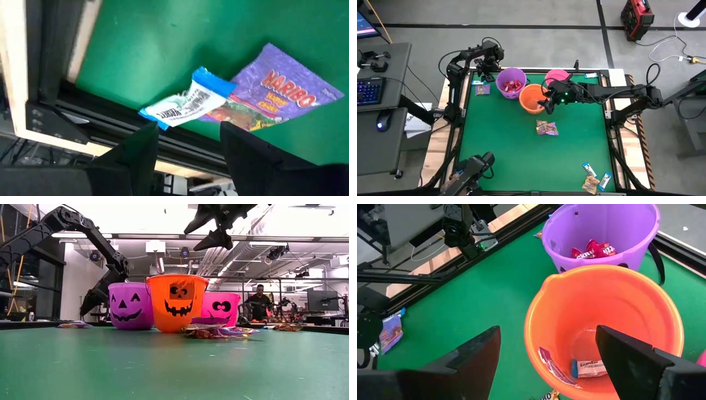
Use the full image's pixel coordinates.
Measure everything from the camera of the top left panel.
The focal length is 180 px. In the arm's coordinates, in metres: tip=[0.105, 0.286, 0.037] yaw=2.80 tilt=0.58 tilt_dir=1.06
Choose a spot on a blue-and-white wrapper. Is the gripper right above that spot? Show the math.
Blue-and-white wrapper: at (185, 100)
Where the gripper would land: (193, 97)
Gap right in the image ≈ -0.006 m
Gap up in the image ≈ -0.009 m
Image right, in the arm's axes = (cos(yaw), sin(yaw)) = (cos(2.80), sin(2.80)) = (-0.942, 0.335)
Image up, in the arm's axes = (-sin(yaw), cos(yaw)) = (-0.335, -0.942)
Move = gap right × image right + gap up × image up = -0.006 × (-0.942, 0.335) + (-0.009) × (-0.335, -0.942) = (0.009, 0.006) m
Target = tip + move = (0.105, 0.286) + (0.009, 0.006) = (0.114, 0.292) m
Distance to move = √(0.009² + 0.006²) = 0.011 m
Lined up (within 0.02 m)? 0.011 < 0.02, so yes
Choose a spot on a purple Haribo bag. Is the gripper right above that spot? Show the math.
Purple Haribo bag: at (278, 95)
Where the gripper would land: (193, 97)
Gap right in the image ≈ 0.060 m
Gap up in the image ≈ 0.000 m
Image right, in the arm's axes = (cos(yaw), sin(yaw)) = (cos(2.80), sin(2.80)) = (-0.942, 0.335)
Image up, in the arm's axes = (-sin(yaw), cos(yaw)) = (-0.335, -0.942)
Move = gap right × image right + gap up × image up = 0.060 × (-0.942, 0.335) + 0.000 × (-0.335, -0.942) = (-0.057, 0.020) m
Target = tip + move = (0.105, 0.286) + (-0.057, 0.020) = (0.048, 0.306) m
Distance to move = √((-0.057)² + 0.020²) = 0.060 m
Lined up (within 0.02 m)? 0.060 ≥ 0.02, so no
